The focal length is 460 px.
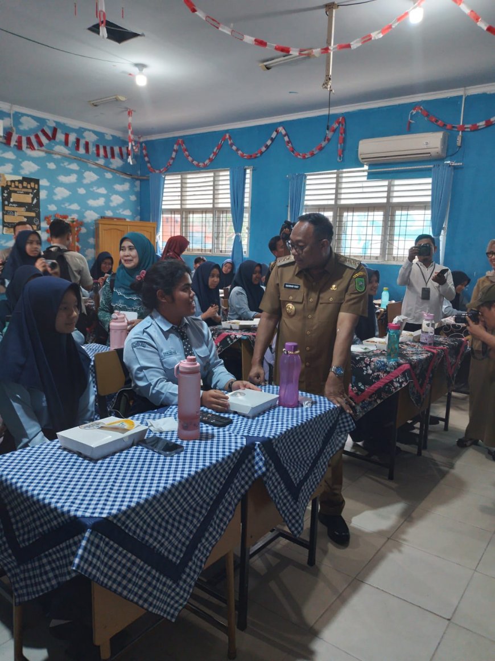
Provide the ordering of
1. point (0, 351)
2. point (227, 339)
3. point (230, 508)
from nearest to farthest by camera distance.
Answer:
point (230, 508) → point (0, 351) → point (227, 339)

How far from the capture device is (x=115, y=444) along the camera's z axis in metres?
1.27

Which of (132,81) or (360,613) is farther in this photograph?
(132,81)

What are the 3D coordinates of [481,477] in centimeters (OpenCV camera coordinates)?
(152, 95, 301)

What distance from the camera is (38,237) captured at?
12.5ft

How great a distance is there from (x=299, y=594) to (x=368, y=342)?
1897 mm

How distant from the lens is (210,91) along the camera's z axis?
6.47 m

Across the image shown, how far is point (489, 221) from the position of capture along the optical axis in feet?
19.5

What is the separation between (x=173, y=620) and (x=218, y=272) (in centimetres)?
354

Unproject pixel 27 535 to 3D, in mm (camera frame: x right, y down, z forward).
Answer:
(-518, 483, 1089)

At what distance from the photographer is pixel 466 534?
7.76 feet

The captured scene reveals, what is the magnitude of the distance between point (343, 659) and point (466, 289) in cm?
555

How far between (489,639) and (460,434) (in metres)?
2.25

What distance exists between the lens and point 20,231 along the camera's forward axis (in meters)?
3.94

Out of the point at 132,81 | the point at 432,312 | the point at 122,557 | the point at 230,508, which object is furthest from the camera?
the point at 132,81

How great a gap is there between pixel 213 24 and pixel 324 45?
2.32 meters

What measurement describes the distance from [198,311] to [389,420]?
4.78 feet

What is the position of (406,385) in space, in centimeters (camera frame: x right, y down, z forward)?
(97, 34, 283)

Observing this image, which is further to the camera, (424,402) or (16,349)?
(424,402)

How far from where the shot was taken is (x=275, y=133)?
7.58 meters

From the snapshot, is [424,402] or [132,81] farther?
[132,81]

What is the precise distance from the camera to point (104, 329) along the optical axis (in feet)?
10.7

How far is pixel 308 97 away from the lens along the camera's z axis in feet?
21.6
